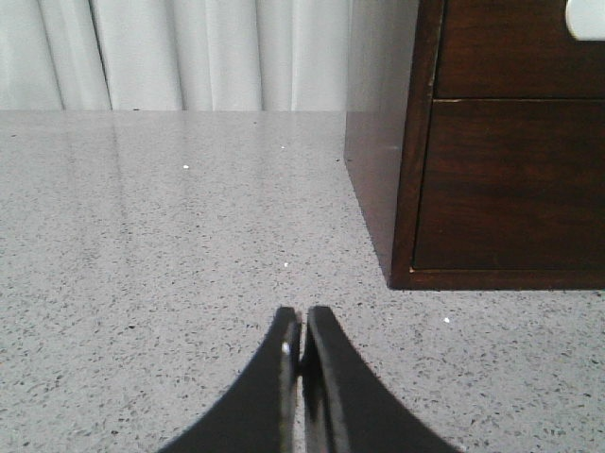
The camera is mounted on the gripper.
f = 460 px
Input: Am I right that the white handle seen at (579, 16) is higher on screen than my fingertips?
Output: yes
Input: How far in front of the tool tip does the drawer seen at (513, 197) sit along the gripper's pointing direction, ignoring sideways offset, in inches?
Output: approximately 5.7 inches
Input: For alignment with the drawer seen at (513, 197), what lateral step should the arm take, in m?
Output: 0.118 meters right
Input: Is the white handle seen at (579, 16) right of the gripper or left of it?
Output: right
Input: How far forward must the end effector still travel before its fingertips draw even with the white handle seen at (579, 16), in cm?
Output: approximately 13.8 centimeters
